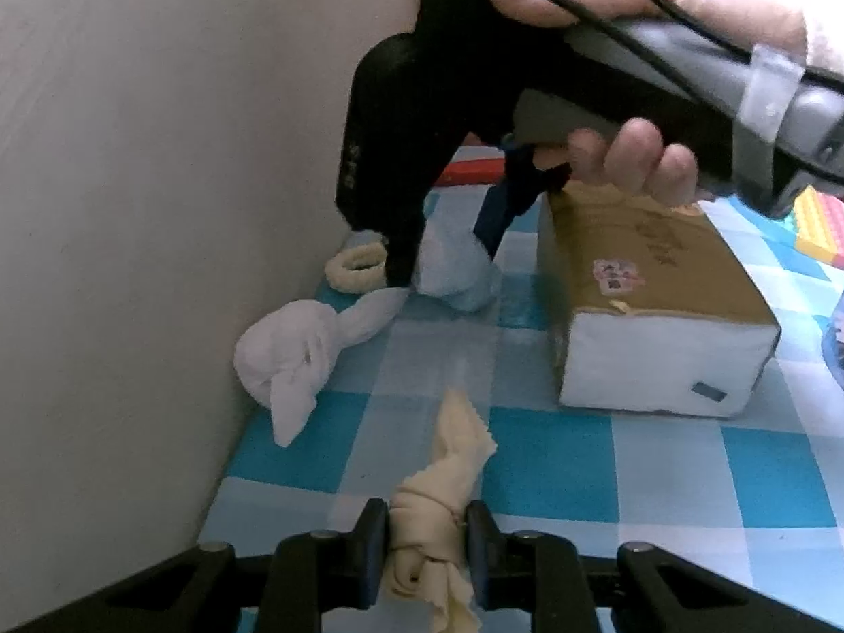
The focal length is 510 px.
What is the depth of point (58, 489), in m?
0.11
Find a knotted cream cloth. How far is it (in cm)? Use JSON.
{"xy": [434, 506], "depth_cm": 14.4}
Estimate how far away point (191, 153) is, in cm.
15.6
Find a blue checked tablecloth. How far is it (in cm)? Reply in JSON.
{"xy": [672, 479], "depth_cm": 19.5}
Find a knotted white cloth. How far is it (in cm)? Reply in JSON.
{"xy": [298, 356], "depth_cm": 21.1}
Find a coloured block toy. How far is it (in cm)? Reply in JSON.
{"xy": [832, 227], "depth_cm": 36.3}
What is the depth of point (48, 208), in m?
0.10
